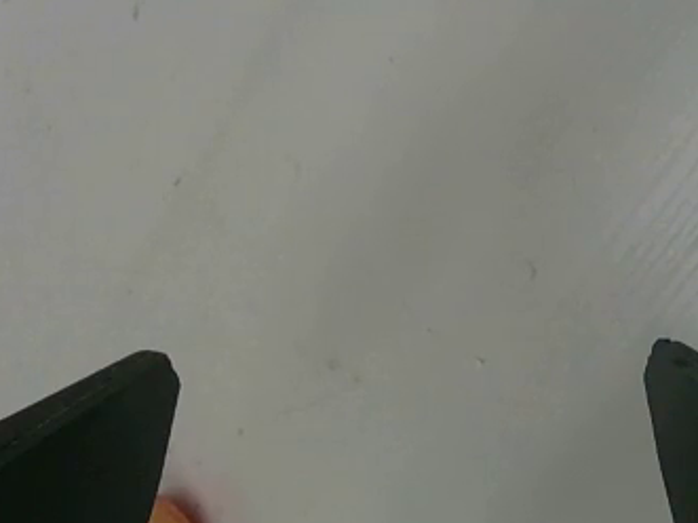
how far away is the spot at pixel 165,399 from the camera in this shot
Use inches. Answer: 5.9 inches, roughly.
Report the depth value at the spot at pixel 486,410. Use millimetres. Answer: The spot at pixel 486,410 sits about 290 millimetres away.
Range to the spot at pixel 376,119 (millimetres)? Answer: Somewhere near 324 millimetres.
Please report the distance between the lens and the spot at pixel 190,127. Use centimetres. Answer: Estimated at 38.9 centimetres.
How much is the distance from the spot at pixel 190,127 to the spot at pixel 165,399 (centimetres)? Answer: 25.8 centimetres or so.
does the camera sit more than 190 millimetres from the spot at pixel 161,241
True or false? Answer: true
